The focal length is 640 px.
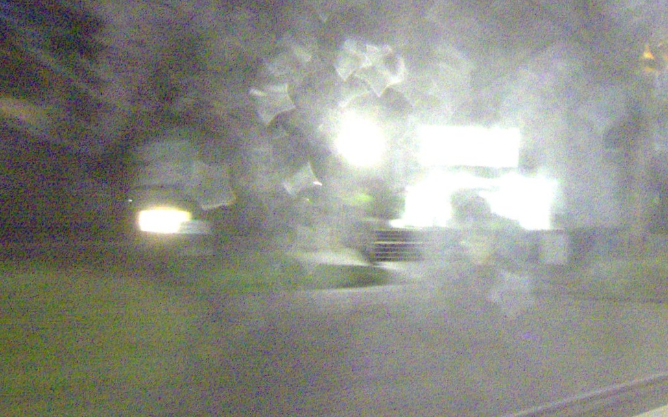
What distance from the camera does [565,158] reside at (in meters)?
34.3

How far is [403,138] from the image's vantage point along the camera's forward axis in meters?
52.4

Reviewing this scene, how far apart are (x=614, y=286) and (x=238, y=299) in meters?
6.82

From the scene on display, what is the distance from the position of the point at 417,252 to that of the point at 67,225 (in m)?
10.9

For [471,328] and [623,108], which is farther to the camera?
[623,108]

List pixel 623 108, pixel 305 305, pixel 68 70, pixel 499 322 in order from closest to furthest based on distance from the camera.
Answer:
pixel 499 322, pixel 305 305, pixel 623 108, pixel 68 70

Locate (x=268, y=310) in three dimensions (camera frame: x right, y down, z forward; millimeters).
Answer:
(-931, 1454, 9730)

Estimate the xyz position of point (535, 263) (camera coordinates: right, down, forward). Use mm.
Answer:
(6359, 1673, 19649)

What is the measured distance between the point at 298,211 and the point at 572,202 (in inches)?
592

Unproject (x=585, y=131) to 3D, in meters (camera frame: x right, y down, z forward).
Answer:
(13.98, -4.17, 34.30)

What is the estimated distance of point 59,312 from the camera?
5.19 m

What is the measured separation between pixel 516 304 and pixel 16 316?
25.3 ft

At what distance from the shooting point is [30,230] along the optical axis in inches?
661

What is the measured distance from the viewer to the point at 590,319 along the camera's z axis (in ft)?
29.7

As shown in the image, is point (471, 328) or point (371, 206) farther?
point (371, 206)

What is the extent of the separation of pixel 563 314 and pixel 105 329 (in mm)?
6976

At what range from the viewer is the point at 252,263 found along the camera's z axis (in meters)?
17.3

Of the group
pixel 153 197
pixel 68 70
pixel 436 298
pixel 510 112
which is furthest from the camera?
pixel 510 112

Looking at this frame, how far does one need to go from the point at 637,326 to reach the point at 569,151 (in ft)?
89.3

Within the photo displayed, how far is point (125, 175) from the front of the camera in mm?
20355

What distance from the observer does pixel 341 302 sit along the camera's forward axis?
1064 cm

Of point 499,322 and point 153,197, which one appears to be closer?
point 499,322

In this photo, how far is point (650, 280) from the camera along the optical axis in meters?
11.4
